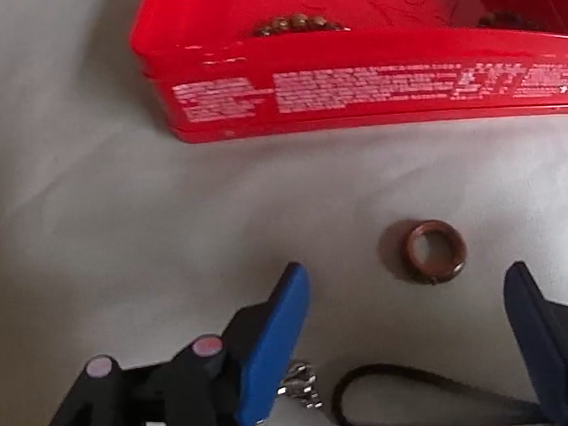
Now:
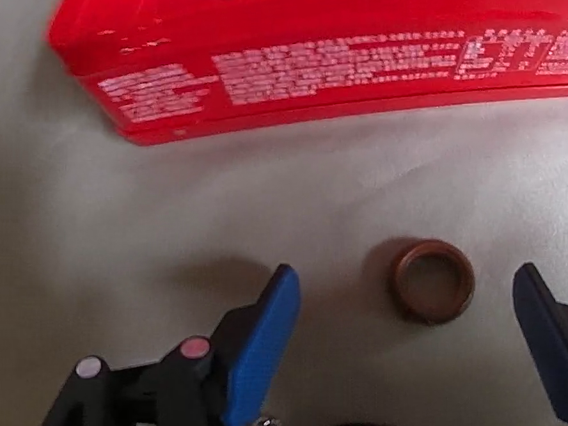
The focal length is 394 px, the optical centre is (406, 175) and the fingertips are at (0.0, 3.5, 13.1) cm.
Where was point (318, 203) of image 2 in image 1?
[343, 193]
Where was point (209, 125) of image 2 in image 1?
[255, 128]
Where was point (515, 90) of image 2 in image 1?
[497, 109]
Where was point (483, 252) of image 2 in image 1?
[472, 231]
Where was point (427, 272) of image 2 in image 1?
[430, 245]
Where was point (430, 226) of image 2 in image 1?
[430, 211]
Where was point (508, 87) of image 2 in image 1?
[492, 106]
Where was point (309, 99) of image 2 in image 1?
[339, 111]
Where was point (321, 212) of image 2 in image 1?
[346, 200]
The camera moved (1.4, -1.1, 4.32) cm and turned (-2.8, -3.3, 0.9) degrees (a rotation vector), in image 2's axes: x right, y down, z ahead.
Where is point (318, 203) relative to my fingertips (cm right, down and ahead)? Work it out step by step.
Match in image 1: (343, 193)
Lens distortion: small
Corrected for the turn = (343, 193) rotated by (2.8, 3.3, -0.9) degrees = (366, 174)
Disparity in x = 366 - 318 = 48 px
Pixels from centre = 366 - 406 = -40 px
Depth = (focal length × move right - pixels from centre × move ahead) / disparity = (394 × 1.4 - (-40) × 4.32) / 48 = (551.6 - (-172.8)) / 48 = 724.4 / 48 = 15.1 cm
Right of the camera = (x - centre x) × depth / focal length = (318 - 406) × 15.1 / 394 = -3.4 cm
Down from the camera = (y - centre y) × depth / focal length = (203 - 175) × 15.1 / 394 = 1.1 cm
Offset = (right, down, depth) - fingertips = (-3.4, 1.1, 15.1) - (0.0, 3.5, 13.1) = (-3.4, -2.4, 2.0) cm
If I closed now, would that point be between the fingertips? no
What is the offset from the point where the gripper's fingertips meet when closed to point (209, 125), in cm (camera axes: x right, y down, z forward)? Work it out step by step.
Match in image 1: (255, 128)
Lens distortion: too large to triangulate
Depth ≈ 13.9 cm
Right of the camera ≈ -7.7 cm
Down from the camera ≈ -2.0 cm
Offset = (right, down, depth) - fingertips = (-7.7, -2.0, 13.9) - (0.0, 3.5, 13.1) = (-7.7, -5.5, 0.8) cm
If I closed now, would that point be between the fingertips? no
